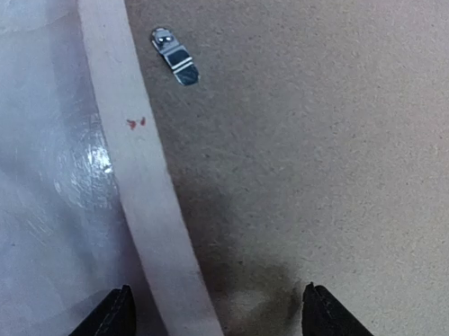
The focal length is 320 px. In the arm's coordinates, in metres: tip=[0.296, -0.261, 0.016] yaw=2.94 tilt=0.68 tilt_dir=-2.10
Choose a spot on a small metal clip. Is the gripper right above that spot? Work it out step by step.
Small metal clip: at (174, 52)
Where the gripper would land: (217, 304)
Error right in the picture ≈ -0.014 m
Error up in the picture ≈ 0.084 m
Picture right, in the arm's axes = (cos(yaw), sin(yaw)) = (cos(2.94), sin(2.94)) = (-0.980, 0.200)
Picture up, in the arm's axes = (-sin(yaw), cos(yaw)) = (-0.200, -0.980)
Move = error right × picture right + error up × picture up = -0.014 × (-0.980, 0.200) + 0.084 × (-0.200, -0.980) = (-0.003, -0.085) m
Target = tip + move = (0.296, -0.261) + (-0.003, -0.085) = (0.293, -0.346) m
Distance to move = √((-0.003)² + (-0.085)²) = 0.085 m
Lined up (within 0.02 m)? 0.085 ≥ 0.02, so no
